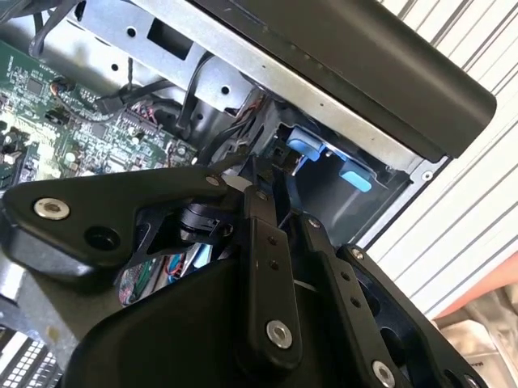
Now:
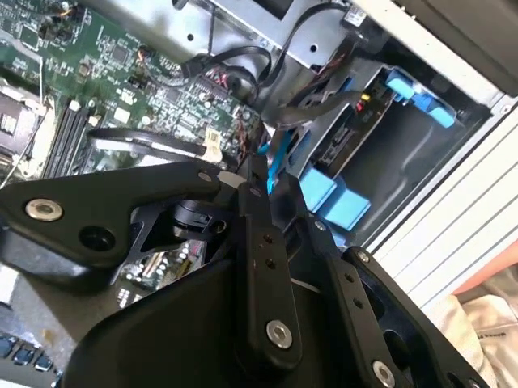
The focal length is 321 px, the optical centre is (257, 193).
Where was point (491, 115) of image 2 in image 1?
[411, 181]
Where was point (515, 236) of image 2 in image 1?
[487, 269]
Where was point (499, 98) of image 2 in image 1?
[418, 163]
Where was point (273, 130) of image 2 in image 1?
hidden
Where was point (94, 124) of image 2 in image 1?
[11, 162]
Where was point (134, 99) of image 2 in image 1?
[57, 134]
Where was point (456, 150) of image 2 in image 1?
[377, 218]
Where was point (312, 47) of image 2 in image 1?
[224, 89]
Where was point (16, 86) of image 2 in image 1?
out of view
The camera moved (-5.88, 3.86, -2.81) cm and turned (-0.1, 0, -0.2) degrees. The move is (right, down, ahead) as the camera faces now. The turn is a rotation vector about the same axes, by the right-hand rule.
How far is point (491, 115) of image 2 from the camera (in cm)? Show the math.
Same point in image 1: (411, 181)
Lens distortion: small
With the camera's turn undone = (411, 181) rotated by (0.1, 0, 0.2) degrees = (411, 181)
Shift in x = 411 - 491 = -80 px
Pixels from centre = 411 - 257 = 154 px
Depth = (focal length * move right - pixels from centre * move ahead) / shift = (321 * (-5.88) - 154 * (-2.81)) / (-80) = (-1887.48 - (-432.74)) / (-80) = -1454.74 / (-80) = 18.2 cm
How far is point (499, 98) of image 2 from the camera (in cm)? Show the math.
Same point in image 1: (418, 163)
Lens distortion: small
With the camera's turn undone = (418, 163) rotated by (0.1, 0, 0.2) degrees = (418, 163)
Shift in x = 418 - 499 = -81 px
Pixels from centre = 418 - 257 = 161 px
Depth = (focal length * move right - pixels from centre * move ahead) / shift = (321 * (-5.88) - 161 * (-2.81)) / (-81) = (-1887.48 - (-452.41)) / (-81) = -1435.07 / (-81) = 17.7 cm
